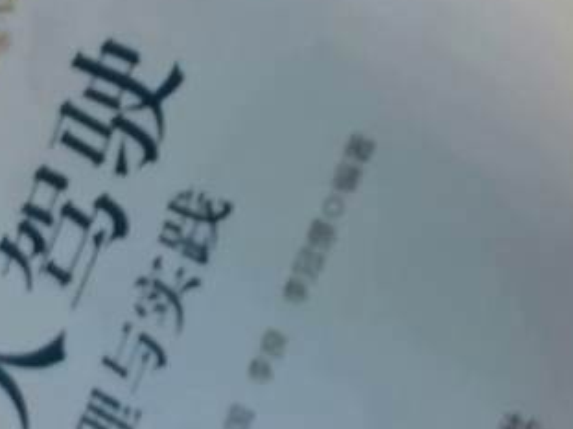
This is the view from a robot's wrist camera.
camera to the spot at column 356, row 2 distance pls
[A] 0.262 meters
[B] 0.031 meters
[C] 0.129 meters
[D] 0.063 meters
[C]
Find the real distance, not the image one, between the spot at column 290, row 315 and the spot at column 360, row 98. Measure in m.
0.026 meters
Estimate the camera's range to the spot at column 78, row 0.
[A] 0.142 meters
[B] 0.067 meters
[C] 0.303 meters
[A]
